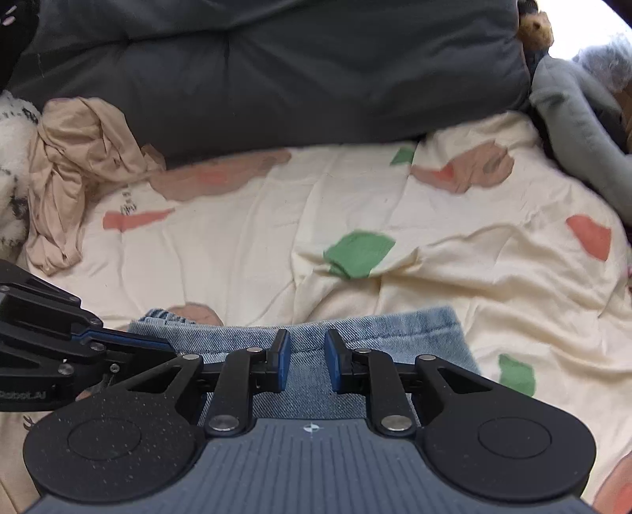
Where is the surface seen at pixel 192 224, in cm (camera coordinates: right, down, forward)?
(-13.1, -4.4, 29.7)

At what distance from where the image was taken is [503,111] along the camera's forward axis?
0.31 m

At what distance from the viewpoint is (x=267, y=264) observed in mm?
249

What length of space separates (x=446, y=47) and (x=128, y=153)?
47.7 centimetres

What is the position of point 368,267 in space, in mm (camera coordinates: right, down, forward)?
(44, 2, 227)

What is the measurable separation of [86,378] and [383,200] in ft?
0.95

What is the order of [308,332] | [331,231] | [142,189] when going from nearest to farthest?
[308,332]
[331,231]
[142,189]

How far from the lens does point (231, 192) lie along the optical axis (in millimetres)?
332

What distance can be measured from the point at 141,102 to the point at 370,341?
0.44 m

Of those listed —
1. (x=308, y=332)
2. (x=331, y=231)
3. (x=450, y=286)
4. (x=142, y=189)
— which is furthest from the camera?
(x=142, y=189)

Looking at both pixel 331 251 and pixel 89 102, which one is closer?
pixel 331 251

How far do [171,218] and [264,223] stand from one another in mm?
119

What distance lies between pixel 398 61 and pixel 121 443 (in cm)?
43.3

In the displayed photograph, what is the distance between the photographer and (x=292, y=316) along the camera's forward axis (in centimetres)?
21.4

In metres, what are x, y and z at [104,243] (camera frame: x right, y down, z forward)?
(-0.243, -0.024, 0.275)

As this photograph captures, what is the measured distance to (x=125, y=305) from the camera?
0.23m

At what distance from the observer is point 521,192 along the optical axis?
0.26m

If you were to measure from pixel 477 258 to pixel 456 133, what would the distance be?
0.23 m

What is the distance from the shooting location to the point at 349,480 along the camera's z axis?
0.04 m

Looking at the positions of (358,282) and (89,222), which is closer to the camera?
(358,282)

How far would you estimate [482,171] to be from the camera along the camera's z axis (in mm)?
304

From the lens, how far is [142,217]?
0.31 meters
